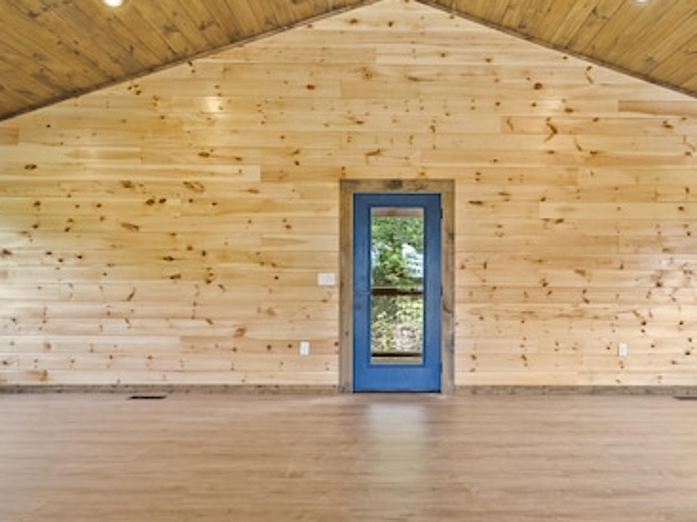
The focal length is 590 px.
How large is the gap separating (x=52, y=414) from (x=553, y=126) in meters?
5.13

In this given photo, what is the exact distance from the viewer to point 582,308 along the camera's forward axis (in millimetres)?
5570

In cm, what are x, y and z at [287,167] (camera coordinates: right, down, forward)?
(-57, -89, 576)

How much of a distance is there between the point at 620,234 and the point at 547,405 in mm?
1835

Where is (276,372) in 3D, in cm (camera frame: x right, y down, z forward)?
(-68, 109, 573)

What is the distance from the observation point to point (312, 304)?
5735 millimetres

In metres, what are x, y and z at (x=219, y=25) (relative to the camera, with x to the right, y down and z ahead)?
(-1.13, -2.10, 5.39)

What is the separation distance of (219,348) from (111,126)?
239 centimetres

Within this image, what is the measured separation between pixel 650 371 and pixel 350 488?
3839mm

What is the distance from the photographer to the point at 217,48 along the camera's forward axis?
5816mm

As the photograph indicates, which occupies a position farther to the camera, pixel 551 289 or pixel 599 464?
pixel 551 289

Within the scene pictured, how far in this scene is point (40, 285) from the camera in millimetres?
5863

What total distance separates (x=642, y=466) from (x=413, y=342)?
266 cm

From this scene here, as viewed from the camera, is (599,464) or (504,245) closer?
(599,464)

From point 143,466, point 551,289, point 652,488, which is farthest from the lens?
point 551,289

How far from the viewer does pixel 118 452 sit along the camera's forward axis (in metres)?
3.81

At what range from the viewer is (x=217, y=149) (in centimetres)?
581

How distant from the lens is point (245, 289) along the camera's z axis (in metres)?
5.77

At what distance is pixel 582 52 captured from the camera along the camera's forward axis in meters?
5.53

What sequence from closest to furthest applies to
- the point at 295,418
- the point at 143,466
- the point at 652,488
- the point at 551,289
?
the point at 652,488, the point at 143,466, the point at 295,418, the point at 551,289

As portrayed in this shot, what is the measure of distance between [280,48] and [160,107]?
50.7 inches

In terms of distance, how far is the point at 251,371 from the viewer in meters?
5.74

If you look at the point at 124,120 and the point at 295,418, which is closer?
the point at 295,418
